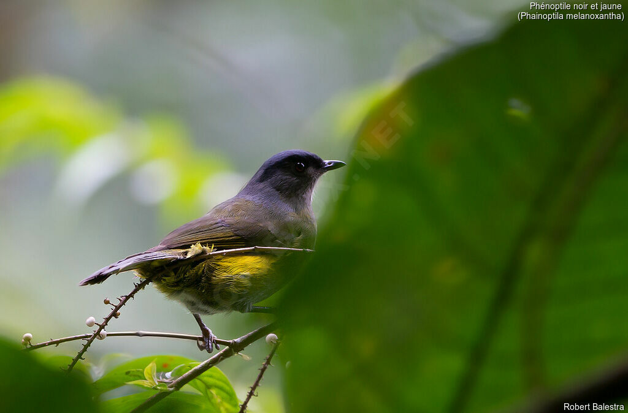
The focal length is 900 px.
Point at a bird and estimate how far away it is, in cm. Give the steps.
Position in the image: (230, 231)
Edge pixels: (81, 284), (344, 163)
Span in the image = √((344 - 81)² + (284 - 163)²) = 289 px
True span ≈ 18.5 cm
Distance = focal length × true span / span in the image = 900 × 18.5 / 289 = 57.6 cm
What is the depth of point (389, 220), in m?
0.329
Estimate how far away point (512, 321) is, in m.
0.330
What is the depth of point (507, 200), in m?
0.323
